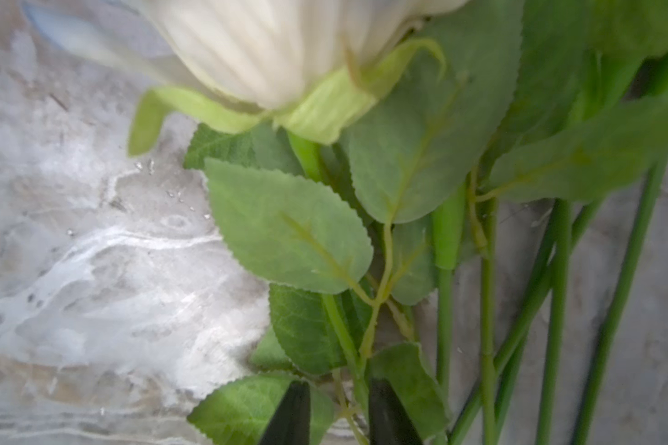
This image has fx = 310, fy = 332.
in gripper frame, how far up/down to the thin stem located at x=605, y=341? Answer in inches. 1.0 inches down.
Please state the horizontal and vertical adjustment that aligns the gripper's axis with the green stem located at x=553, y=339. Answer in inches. 3.8 inches right; 0.8 inches down.
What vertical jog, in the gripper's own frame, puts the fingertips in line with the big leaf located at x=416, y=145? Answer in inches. 2.7 inches up.
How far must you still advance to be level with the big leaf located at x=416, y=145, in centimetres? About 2.1 centimetres.
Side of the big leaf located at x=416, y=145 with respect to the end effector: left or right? Right.
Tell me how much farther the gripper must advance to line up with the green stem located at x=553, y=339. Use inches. About 1.6 inches.
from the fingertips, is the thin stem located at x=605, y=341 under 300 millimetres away Yes.
